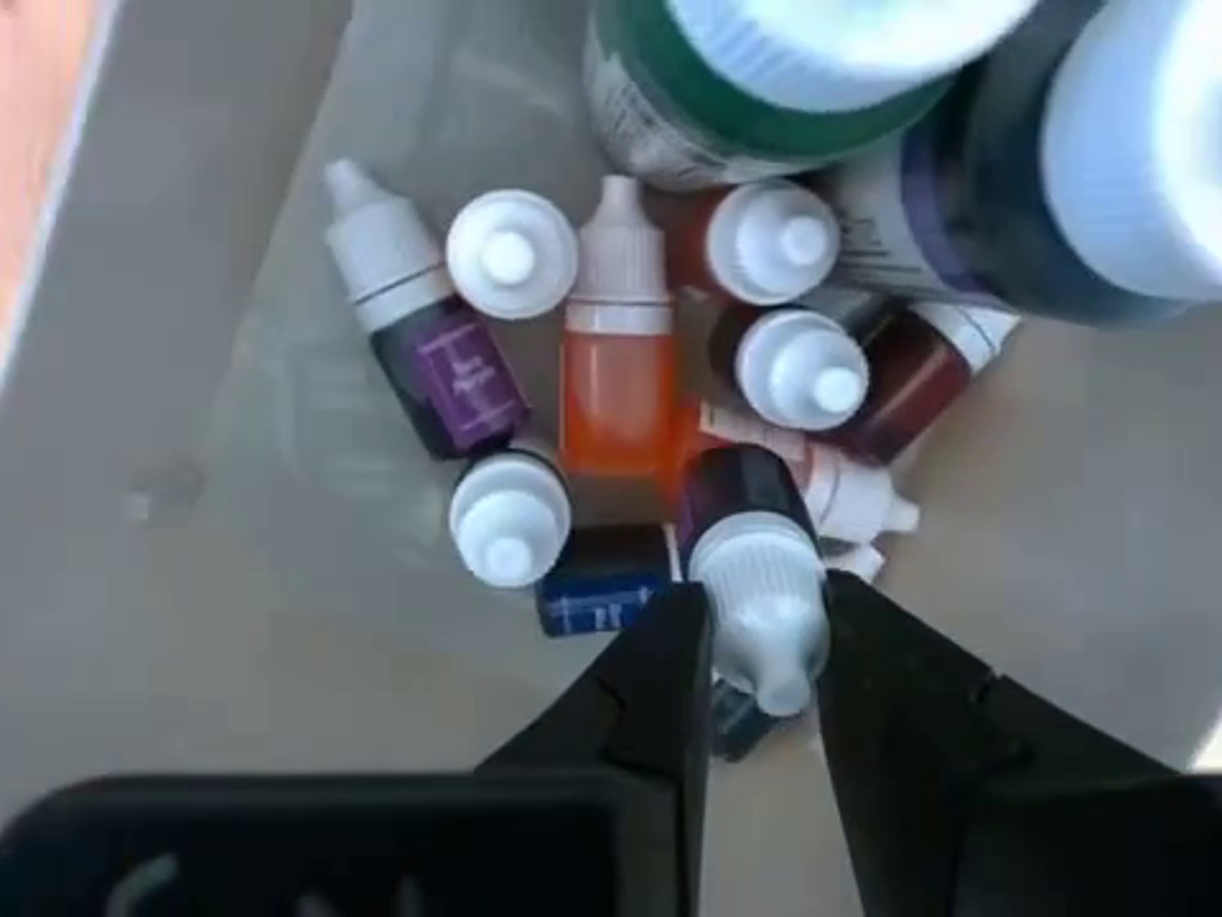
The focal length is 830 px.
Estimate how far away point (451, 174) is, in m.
0.139
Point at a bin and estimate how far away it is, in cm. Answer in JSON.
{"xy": [171, 597], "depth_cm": 15.2}
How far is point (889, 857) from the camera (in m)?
0.075
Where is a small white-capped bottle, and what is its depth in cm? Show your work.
Location: (510, 500)
Edges: (481, 458), (541, 577)
Size in pixels = sqrt((541 - 481)**2 + (577 - 458)**2) = 133 px
Actual size ~ 2.0 cm
Depth = focal length * actual size / size in pixels = 830 * 2.0 / 133 = 12.5 cm
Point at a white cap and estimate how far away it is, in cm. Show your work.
Location: (510, 240)
Edges: (446, 253), (576, 253)
Size in pixels = 576 - 446 = 130 px
Actual size ~ 1.8 cm
Depth = focal length * actual size / size in pixels = 830 * 1.8 / 130 = 11.5 cm
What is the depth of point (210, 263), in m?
0.138
